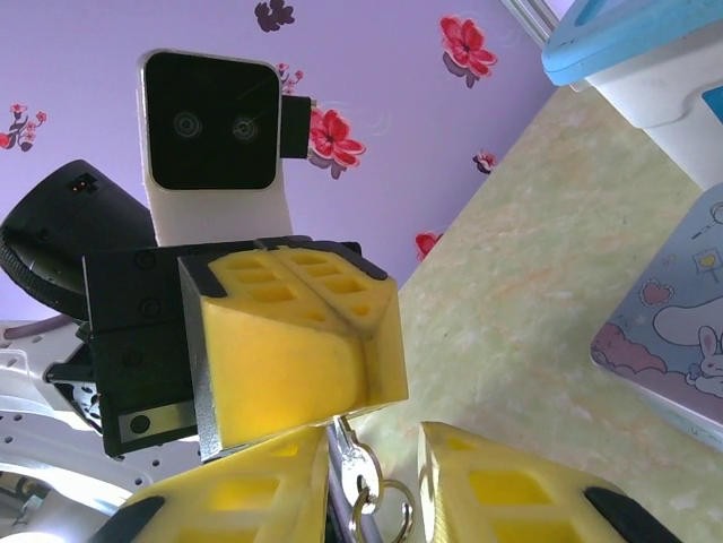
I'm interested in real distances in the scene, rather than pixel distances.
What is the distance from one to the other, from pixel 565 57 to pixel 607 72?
0.026 metres

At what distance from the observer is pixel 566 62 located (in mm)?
254

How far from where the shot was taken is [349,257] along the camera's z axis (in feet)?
0.440

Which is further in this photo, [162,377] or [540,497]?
[162,377]

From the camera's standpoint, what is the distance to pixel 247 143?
0.148 metres

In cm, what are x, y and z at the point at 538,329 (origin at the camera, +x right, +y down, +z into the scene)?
(15.7, 5.2, 39.6)

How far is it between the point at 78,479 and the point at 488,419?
1.117ft

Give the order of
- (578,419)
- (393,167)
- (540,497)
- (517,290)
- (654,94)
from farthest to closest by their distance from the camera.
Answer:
(393,167) → (517,290) → (578,419) → (654,94) → (540,497)

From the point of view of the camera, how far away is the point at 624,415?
0.937ft

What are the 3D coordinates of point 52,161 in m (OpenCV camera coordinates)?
(-0.435, -0.155, 0.606)

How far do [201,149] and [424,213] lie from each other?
2.085 feet

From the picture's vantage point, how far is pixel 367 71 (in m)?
0.692

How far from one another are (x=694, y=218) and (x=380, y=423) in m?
0.365

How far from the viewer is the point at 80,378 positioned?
9.67 inches

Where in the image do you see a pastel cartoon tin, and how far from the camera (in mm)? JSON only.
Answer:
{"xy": [679, 329], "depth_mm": 213}

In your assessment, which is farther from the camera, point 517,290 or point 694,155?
point 517,290

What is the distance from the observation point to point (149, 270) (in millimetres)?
136

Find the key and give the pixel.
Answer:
(362,449)

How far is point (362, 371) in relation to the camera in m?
0.085
